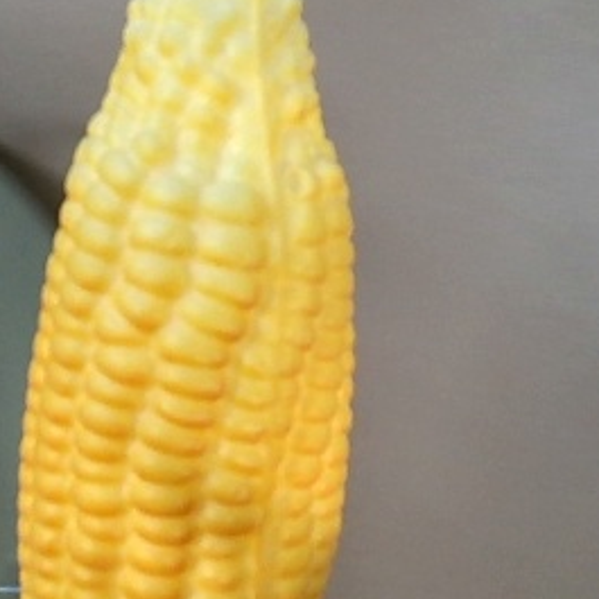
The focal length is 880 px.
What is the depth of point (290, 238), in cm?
9.8
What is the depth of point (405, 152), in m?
0.291
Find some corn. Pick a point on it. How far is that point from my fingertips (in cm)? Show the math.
Where the fingertips would meet: pixel (182, 595), depth ≈ 16.4 cm
Corn: pixel (186, 410), depth ≈ 10.1 cm
Forward = object depth - fingertip depth = 10.1 - 16.4 = -6.3 cm
Right of the fingertips ≈ 0.5 cm
Down from the fingertips ≈ -4.4 cm
Straight-line distance = √(forward² + right² + down²) = √((-6.3)² + 0.5² + (-4.4)²) = 7.7 cm
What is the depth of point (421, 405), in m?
0.304
